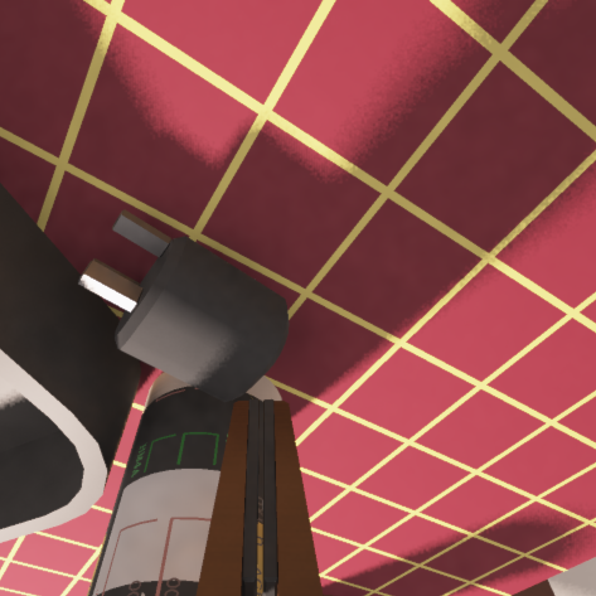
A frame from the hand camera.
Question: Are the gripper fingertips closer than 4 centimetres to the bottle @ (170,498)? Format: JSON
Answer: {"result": false}

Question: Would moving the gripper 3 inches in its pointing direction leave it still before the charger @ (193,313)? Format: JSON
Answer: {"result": false}

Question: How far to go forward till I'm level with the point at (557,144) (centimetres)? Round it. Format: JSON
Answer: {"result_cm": 6}

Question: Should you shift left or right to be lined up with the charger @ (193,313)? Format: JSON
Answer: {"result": "left"}

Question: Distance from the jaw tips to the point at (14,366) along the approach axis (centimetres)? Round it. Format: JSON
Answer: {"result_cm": 2}

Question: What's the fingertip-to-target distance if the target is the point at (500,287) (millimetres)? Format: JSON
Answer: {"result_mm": 110}

